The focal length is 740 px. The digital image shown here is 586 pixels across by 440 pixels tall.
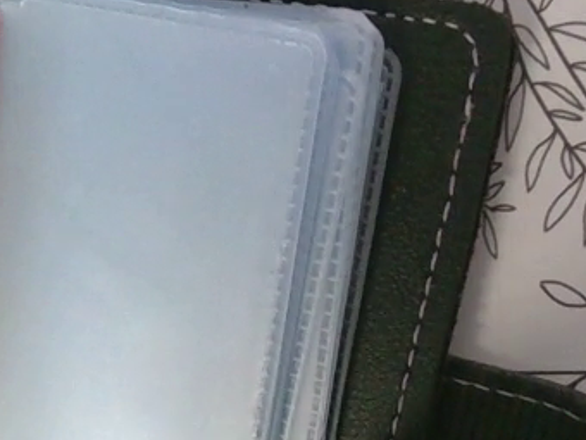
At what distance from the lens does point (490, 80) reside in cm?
8.3

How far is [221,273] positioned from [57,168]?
2.8cm

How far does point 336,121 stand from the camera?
0.275 ft

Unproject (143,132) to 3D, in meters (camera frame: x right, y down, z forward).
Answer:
(-0.018, -0.011, 0.094)

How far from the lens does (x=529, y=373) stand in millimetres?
86

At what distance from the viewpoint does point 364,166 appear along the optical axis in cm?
8.4

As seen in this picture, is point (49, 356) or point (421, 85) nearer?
point (421, 85)

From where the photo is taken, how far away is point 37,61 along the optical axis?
10.2 centimetres

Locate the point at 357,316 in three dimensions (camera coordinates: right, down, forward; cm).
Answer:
(0.8, 1.1, 8.7)

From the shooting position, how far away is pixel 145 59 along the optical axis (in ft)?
0.306

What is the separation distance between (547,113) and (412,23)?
18 mm

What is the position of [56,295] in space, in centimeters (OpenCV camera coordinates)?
(-3.2, 1.1, 10.3)

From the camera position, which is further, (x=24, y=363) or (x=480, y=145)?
(x=24, y=363)

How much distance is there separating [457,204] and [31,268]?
0.195 ft

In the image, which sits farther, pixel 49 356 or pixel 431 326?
pixel 49 356

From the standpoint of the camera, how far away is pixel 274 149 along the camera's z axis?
0.282 feet

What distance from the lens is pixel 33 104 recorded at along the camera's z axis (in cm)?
10.3

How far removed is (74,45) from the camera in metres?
0.098

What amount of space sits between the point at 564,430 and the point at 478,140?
0.035 m

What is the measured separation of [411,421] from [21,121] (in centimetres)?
6.5
